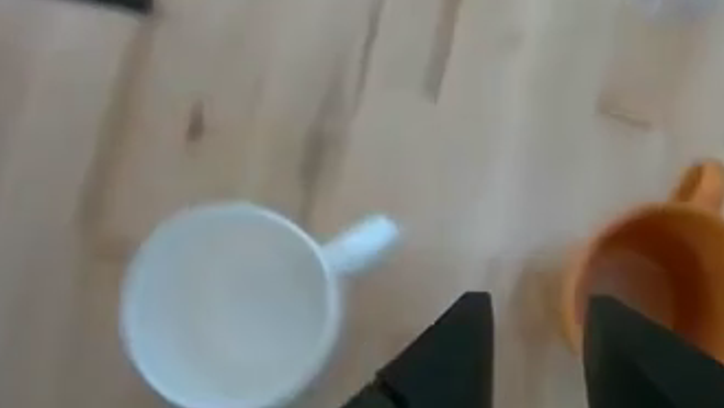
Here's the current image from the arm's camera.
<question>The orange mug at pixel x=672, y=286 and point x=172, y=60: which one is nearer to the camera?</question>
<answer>orange mug at pixel x=672, y=286</answer>
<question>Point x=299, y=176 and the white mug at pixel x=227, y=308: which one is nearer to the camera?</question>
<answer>white mug at pixel x=227, y=308</answer>
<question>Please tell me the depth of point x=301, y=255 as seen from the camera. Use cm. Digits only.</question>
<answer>31</answer>
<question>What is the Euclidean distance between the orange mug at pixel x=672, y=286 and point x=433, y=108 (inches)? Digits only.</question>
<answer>6</answer>
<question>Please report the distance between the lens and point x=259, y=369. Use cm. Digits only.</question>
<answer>31</answer>
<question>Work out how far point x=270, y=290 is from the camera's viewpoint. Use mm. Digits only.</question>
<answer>321</answer>
